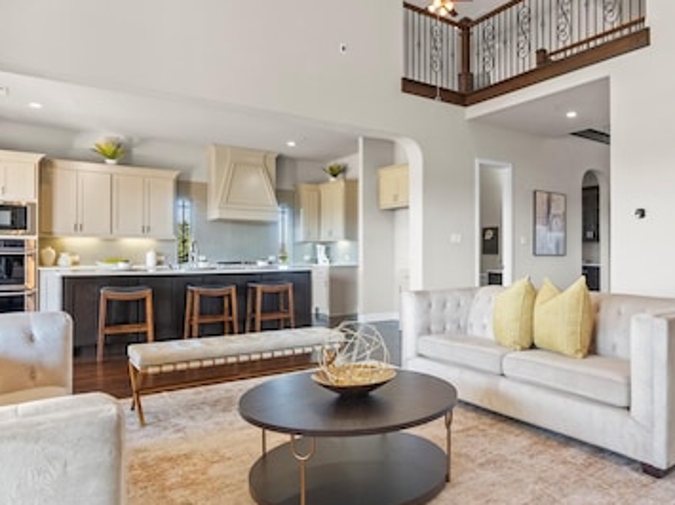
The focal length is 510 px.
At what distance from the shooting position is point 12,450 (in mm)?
1110

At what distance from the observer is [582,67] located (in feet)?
16.0

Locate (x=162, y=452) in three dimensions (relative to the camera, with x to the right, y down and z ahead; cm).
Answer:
(-89, 107, 298)

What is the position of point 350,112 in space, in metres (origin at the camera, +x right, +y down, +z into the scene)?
(0.20, -1.55, 5.61)

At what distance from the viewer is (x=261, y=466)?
2.56 meters

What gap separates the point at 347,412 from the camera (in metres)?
2.20

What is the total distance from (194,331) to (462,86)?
4555 millimetres

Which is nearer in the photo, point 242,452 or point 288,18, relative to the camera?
point 242,452

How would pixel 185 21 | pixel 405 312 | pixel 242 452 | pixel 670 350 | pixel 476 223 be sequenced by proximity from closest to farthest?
pixel 670 350
pixel 242 452
pixel 405 312
pixel 185 21
pixel 476 223

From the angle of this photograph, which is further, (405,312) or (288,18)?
(288,18)

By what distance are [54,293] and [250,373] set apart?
102 inches

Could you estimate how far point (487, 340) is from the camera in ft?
11.5

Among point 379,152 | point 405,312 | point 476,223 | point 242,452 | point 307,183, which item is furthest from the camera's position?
point 307,183

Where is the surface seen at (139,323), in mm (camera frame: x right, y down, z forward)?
(-2077, 770, 6098)

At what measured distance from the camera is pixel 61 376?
113 inches

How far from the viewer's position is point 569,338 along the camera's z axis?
2.82 m

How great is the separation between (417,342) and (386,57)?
11.7 ft

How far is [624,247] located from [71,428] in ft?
15.5

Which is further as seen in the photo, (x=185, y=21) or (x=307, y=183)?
(x=307, y=183)

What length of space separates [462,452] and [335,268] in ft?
19.2

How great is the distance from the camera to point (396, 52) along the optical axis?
19.4 feet

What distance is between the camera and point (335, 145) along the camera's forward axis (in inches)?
331

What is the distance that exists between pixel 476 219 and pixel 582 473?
4675 mm
